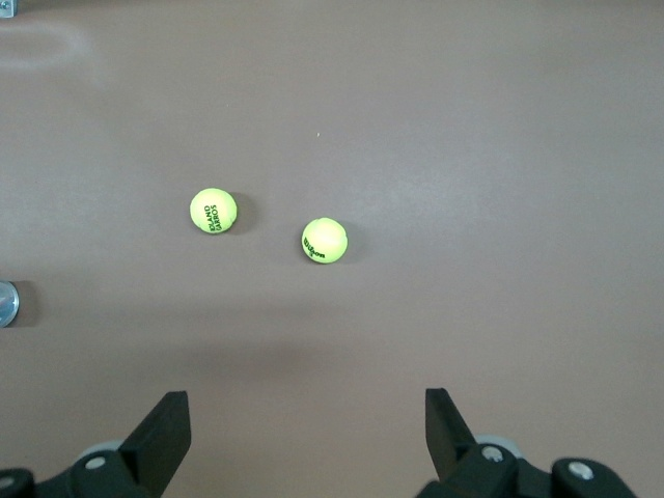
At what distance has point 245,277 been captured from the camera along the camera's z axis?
2.114 ft

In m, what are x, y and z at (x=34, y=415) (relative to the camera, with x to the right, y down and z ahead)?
(-0.493, 0.272, 0.655)

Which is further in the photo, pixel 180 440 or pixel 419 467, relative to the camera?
pixel 419 467

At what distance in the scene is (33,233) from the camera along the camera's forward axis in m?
0.649

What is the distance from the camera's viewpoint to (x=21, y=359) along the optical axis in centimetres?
65.3

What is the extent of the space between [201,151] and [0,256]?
1.225 ft

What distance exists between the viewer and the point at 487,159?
63.1 cm

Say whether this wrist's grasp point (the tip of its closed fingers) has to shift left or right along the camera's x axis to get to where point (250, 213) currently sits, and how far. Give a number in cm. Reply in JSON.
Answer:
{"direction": "left", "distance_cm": 12.3}

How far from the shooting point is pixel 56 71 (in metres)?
0.644

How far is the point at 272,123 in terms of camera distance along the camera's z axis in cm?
63.8

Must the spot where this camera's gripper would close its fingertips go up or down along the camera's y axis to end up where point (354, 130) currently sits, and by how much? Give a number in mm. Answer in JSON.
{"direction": "up", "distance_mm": 250}

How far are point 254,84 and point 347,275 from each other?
33.8cm

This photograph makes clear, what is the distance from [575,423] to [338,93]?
0.648 m

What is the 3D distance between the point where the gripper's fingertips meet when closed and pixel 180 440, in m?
0.050

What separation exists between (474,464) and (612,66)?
742mm

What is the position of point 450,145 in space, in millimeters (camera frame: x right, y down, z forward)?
(183, -166, 632)

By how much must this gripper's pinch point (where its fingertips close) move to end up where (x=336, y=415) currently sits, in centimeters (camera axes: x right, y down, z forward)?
(1.4, 20.6, 48.2)

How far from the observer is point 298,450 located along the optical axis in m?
0.648

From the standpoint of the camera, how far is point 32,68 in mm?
644

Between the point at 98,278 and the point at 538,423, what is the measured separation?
0.750 metres

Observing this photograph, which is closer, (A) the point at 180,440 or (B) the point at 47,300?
(A) the point at 180,440

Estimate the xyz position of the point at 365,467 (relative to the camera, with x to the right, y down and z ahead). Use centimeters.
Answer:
(5.1, 35.1, 64.7)

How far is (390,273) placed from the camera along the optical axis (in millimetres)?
639

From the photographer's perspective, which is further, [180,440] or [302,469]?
[302,469]

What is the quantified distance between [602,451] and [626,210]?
1.272 ft
